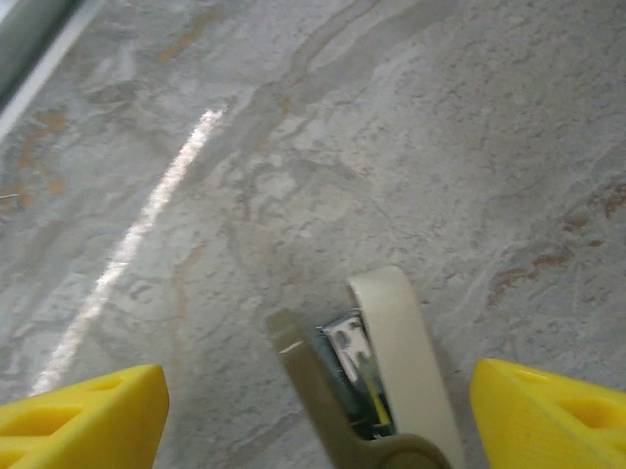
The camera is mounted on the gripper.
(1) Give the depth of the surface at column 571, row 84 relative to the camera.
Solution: 138 millimetres, roughly.
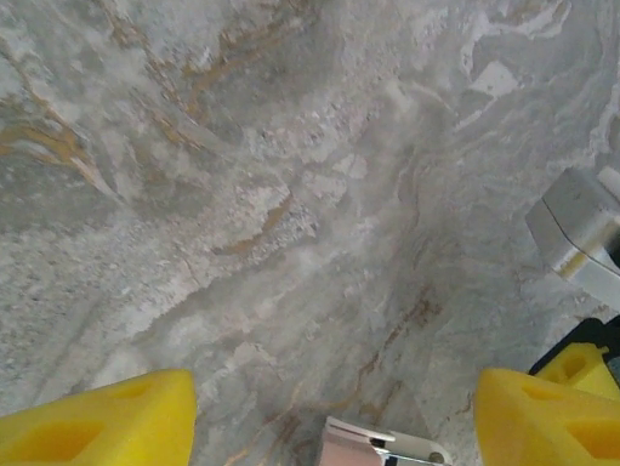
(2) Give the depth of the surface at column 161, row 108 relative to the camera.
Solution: 178 millimetres, roughly.
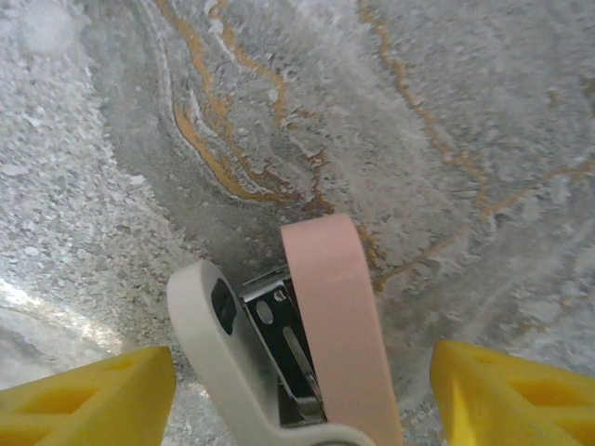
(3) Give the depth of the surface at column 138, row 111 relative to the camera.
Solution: 88 millimetres, roughly.
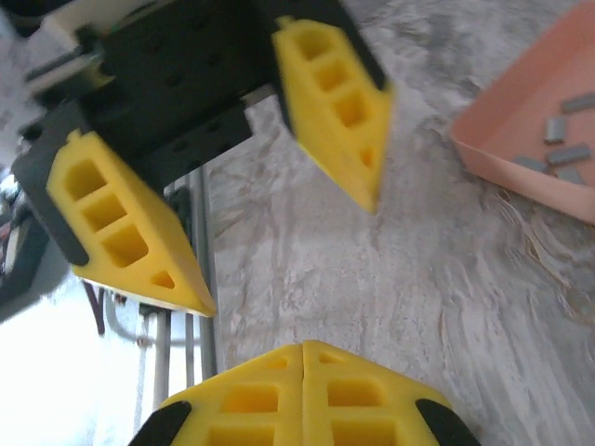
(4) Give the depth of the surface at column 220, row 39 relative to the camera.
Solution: 129 millimetres, roughly.
